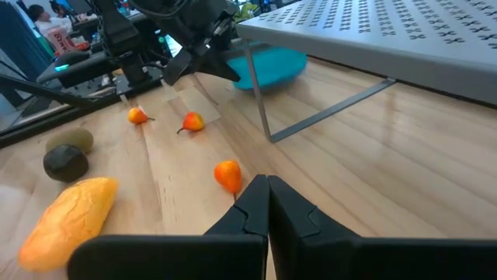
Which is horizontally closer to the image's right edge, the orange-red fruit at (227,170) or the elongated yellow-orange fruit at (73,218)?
The orange-red fruit
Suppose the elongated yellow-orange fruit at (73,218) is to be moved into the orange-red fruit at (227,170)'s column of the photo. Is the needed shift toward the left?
No
